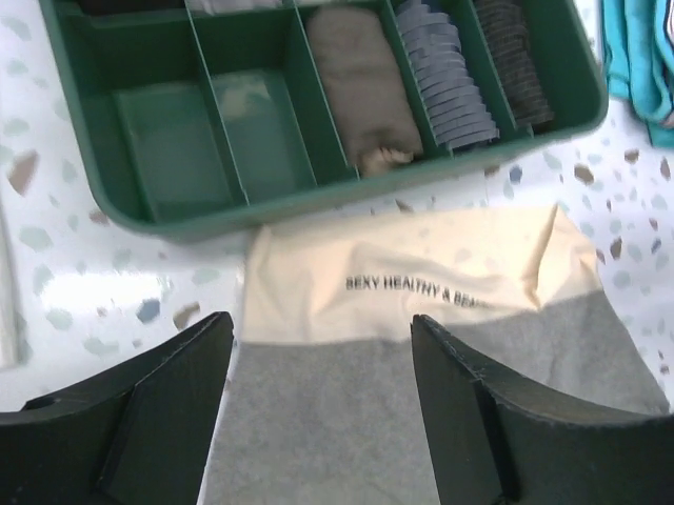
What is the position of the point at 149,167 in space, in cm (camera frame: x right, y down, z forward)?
(-12.6, -5.7, 26.4)

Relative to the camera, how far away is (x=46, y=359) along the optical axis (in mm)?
234

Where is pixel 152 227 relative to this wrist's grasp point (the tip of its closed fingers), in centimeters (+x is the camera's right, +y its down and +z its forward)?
(-7.7, -3.7, 3.3)

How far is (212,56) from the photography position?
0.853 feet

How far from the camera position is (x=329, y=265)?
0.938 ft

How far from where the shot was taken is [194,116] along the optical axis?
10.84 inches

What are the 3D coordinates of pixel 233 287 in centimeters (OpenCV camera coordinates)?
(-7.2, 2.1, 26.7)

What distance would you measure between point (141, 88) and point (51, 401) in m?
0.250

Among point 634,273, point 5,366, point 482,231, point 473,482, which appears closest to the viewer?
point 473,482

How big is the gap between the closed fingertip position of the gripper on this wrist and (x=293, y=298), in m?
0.130

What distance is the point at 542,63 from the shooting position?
11.40 inches

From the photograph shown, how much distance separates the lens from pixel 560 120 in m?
0.282

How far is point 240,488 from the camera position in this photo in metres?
0.250

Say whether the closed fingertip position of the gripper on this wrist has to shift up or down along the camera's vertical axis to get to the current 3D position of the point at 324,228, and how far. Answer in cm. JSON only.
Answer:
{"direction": "up", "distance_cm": 4.3}

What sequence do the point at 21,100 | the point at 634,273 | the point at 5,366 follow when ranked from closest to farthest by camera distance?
the point at 5,366 → the point at 21,100 → the point at 634,273

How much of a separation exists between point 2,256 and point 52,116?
9.2 centimetres

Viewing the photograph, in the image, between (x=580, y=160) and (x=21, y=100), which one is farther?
(x=580, y=160)

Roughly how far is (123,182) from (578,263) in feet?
1.119

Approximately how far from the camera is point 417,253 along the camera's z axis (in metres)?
0.305

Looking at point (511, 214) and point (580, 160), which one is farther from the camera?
point (580, 160)

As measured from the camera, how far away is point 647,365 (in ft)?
1.127

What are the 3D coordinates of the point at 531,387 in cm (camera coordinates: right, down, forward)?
(3.8, 2.7, 8.3)

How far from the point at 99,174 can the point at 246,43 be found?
0.136 metres

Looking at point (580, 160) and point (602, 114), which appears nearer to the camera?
point (602, 114)

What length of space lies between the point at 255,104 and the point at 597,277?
309 mm

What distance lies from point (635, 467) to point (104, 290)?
0.269 meters

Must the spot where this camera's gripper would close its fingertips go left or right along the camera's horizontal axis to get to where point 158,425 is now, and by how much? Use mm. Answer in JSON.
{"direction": "left", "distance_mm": 32}
